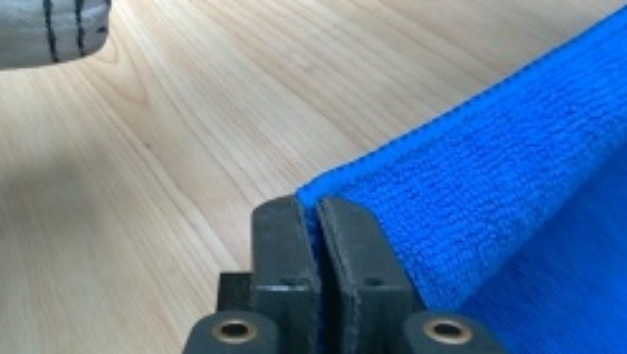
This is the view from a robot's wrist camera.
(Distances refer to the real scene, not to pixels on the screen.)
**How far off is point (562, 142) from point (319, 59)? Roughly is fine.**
14 cm.

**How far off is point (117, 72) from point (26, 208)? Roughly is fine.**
9 cm.

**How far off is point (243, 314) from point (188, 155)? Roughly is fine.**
16 cm.

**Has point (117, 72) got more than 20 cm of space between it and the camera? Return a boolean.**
True

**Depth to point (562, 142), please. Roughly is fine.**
15 cm.

